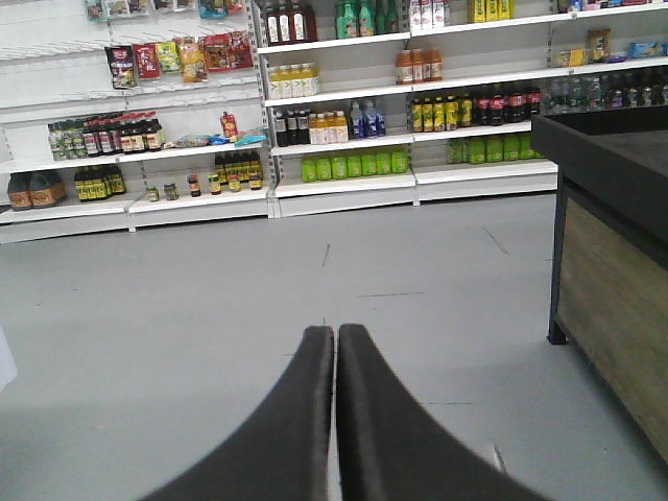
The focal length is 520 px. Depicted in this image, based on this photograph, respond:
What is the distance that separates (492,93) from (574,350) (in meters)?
2.010

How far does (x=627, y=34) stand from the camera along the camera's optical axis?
3206 millimetres

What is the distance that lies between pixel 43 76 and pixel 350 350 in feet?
12.840

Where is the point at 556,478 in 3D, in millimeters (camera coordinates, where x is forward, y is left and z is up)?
(1228, -530, -573)

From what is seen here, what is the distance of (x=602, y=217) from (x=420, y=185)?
1.914 metres

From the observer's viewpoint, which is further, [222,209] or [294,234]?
[222,209]

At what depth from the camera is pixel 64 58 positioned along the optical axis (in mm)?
3334

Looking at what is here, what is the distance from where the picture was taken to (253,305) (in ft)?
7.191

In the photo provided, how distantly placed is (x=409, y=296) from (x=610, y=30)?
2252 mm

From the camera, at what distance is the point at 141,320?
2172mm

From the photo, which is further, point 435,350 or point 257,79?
point 257,79

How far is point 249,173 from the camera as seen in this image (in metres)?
3.413

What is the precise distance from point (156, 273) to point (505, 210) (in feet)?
6.403

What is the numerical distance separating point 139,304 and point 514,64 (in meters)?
2.626

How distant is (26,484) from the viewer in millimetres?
1370

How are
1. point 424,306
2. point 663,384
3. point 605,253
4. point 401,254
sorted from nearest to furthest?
point 663,384 → point 605,253 → point 424,306 → point 401,254

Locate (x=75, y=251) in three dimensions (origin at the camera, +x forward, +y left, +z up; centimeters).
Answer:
(306.8, 150.5, -9.2)

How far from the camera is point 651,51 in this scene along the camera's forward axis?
311.1cm

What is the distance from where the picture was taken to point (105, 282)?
2590 millimetres

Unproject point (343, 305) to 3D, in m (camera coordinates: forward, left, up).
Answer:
(2.111, -0.050, -0.287)

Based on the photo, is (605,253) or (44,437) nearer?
(605,253)

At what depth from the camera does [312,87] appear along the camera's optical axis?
3.095m

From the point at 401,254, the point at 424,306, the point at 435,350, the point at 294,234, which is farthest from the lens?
the point at 294,234
